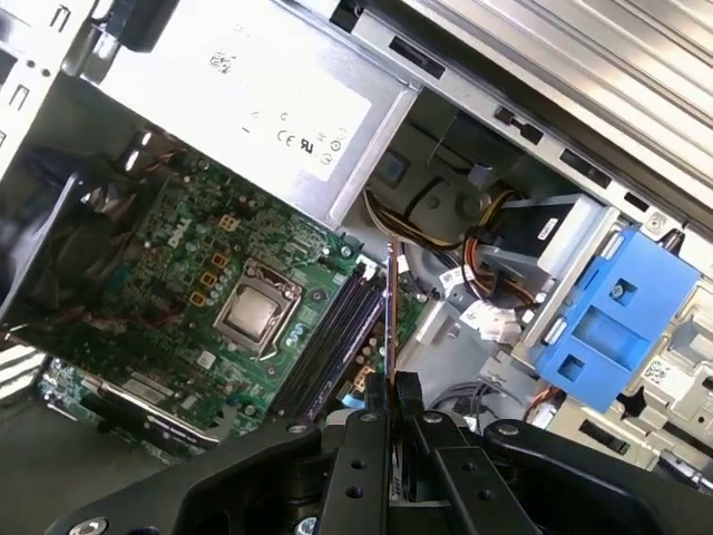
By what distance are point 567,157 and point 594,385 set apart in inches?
4.32

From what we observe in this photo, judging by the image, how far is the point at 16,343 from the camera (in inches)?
12.10

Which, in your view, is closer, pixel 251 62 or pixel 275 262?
pixel 251 62

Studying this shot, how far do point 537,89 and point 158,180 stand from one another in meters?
0.255

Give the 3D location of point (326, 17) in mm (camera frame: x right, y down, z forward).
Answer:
(-13, -112, 193)

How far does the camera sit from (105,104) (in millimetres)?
235

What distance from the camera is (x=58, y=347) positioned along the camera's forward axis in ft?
0.987

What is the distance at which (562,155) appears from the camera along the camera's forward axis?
20.3 cm

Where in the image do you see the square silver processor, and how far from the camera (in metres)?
(260, 310), 0.358 metres

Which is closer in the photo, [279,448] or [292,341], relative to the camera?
[279,448]

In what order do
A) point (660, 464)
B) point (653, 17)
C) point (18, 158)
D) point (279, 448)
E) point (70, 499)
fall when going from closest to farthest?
point (279, 448), point (18, 158), point (660, 464), point (70, 499), point (653, 17)

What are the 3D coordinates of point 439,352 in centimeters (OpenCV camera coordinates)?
(7.2, 7.0, 38.5)

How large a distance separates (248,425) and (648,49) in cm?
44.0

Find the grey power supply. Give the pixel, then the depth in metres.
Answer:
(245,89), 0.205 metres

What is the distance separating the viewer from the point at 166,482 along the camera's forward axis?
0.284 ft

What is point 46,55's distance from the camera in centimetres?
18.7

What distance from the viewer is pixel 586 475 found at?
90mm

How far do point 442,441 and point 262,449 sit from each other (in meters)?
0.043

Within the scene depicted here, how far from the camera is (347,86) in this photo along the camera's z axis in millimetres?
205
